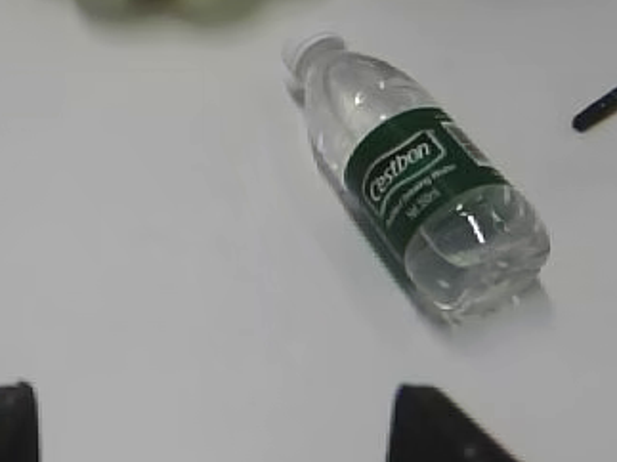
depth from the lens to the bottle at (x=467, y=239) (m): 0.395
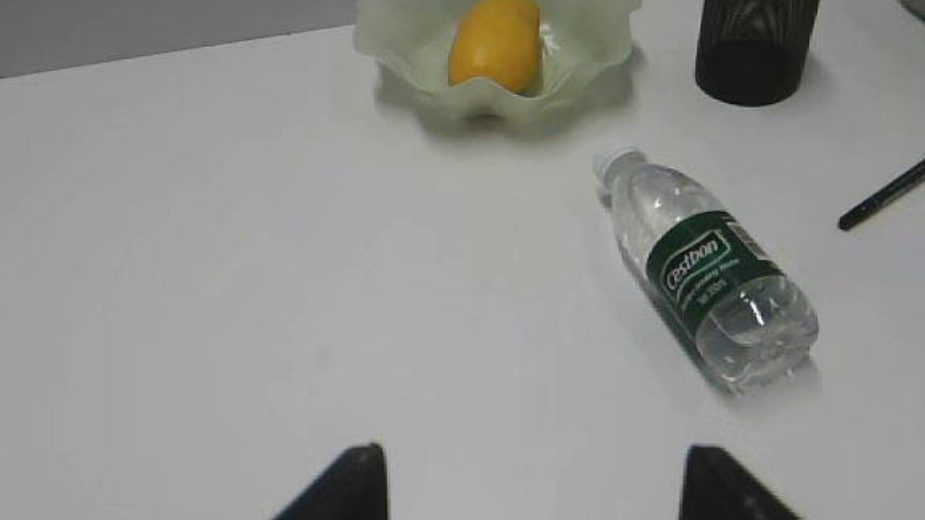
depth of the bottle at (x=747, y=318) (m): 0.393
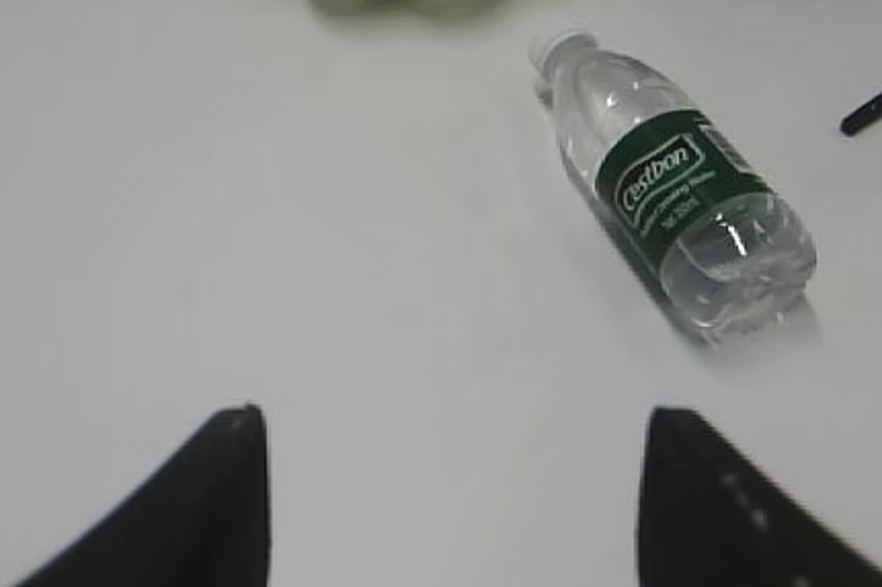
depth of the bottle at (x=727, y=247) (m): 0.394
